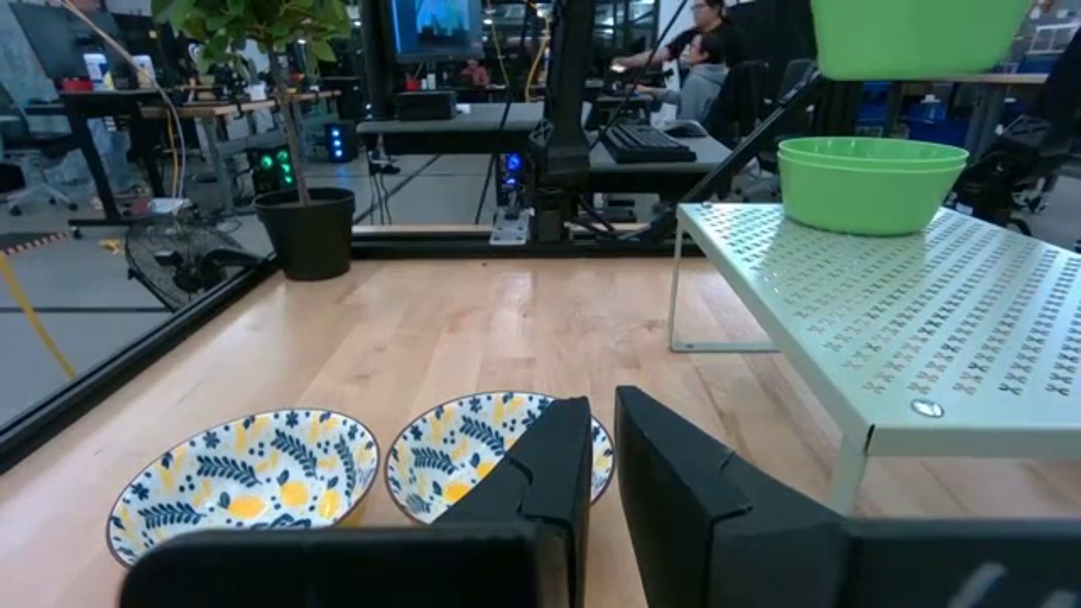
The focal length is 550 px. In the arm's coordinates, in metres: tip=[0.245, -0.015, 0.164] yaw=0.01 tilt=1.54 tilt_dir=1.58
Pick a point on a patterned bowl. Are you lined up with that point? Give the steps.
Patterned bowl: at (272, 472)
Spot straight below the gripper: below the image
Offset right in the image ≈ -0.172 m
Offset up in the image ≈ 0.166 m
Image right, in the arm's axes = (cos(yaw), sin(yaw)) = (cos(0.01), sin(0.01)) = (1.000, 0.010)
Image up, in the arm's axes = (-sin(yaw), cos(yaw)) = (-0.010, 1.000)
Move = offset right * image right + offset up * image up = -0.172 * (1.000, 0.010) + 0.166 * (-0.010, 1.000) = (-0.174, 0.164) m
New position = tip + move = (0.245, -0.015) + (-0.174, 0.164) = (0.071, 0.149) m
Distance to move = sqrt((-0.174)^2 + 0.164^2) = 0.239 m
Lined up (within 0.02 m)? 0.239 >= 0.02, so no
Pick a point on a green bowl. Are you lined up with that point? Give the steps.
Green bowl: at (853, 201)
Spot straight below the gripper: below the image
Offset right in the image ≈ 0.190 m
Offset up in the image ≈ 0.263 m
Image right, in the arm's axes = (cos(yaw), sin(yaw)) = (cos(0.01), sin(0.01)) = (1.000, 0.010)
Image up, in the arm's axes = (-sin(yaw), cos(yaw)) = (-0.010, 1.000)
Move = offset right * image right + offset up * image up = 0.190 * (1.000, 0.010) + 0.263 * (-0.010, 1.000) = (0.187, 0.265) m
New position = tip + move = (0.245, -0.015) + (0.187, 0.265) = (0.432, 0.250) m
Distance to move = sqrt(0.187^2 + 0.265^2) = 0.324 m
Lined up (within 0.02 m)? 0.324 >= 0.02, so no
